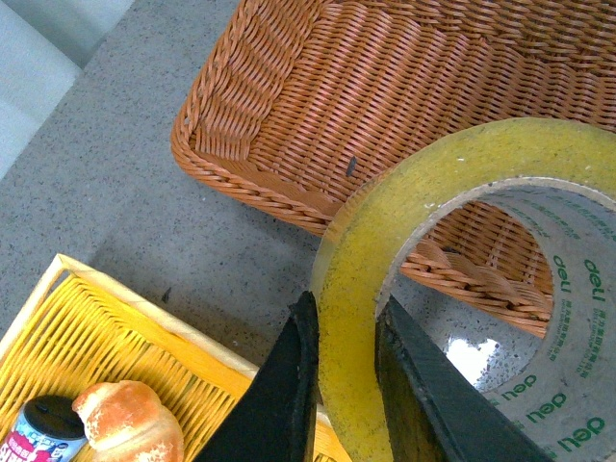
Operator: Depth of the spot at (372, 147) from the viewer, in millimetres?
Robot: Roughly 299 millimetres
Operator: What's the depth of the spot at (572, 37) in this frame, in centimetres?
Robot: Roughly 28.0 centimetres
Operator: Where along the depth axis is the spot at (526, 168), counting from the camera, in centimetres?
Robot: Roughly 9.3 centimetres
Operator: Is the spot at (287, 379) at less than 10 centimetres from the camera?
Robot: Yes
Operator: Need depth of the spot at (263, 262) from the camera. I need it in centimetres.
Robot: Roughly 30.5 centimetres
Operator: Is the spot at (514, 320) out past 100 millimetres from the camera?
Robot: Yes
